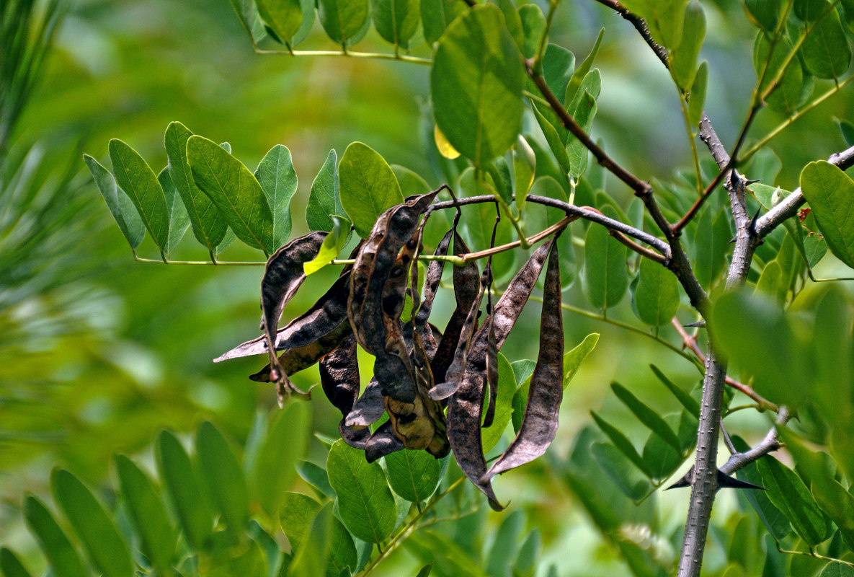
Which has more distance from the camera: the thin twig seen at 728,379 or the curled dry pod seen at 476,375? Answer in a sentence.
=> The farther one is the thin twig.
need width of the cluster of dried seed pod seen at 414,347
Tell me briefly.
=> 9.0 centimeters
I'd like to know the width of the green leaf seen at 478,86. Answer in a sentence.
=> I'd put it at 2.3 centimeters.
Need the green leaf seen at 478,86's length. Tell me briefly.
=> Somewhere around 3.9 centimeters.
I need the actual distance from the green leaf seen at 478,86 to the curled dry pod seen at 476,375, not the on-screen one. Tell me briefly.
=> Approximately 8.2 centimeters.
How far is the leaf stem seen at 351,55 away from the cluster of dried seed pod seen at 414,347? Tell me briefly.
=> ~12.9 centimeters
